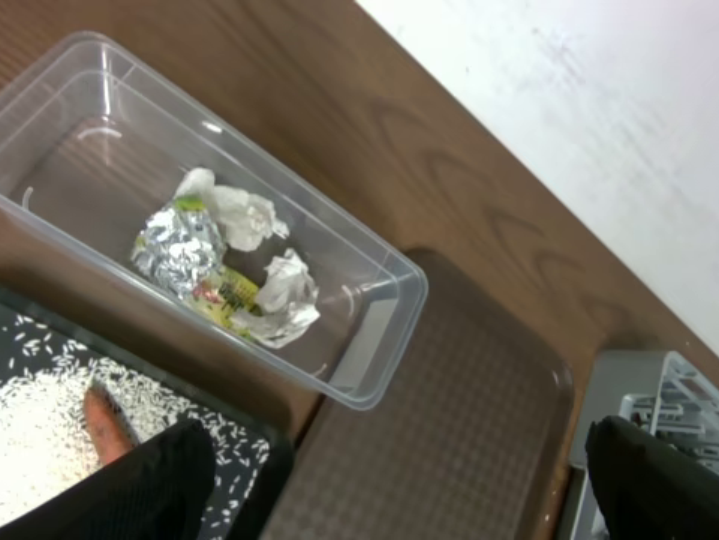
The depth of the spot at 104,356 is thirty-nine centimetres.
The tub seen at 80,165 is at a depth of forty-one centimetres.
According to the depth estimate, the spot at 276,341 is forty-three centimetres from the camera.
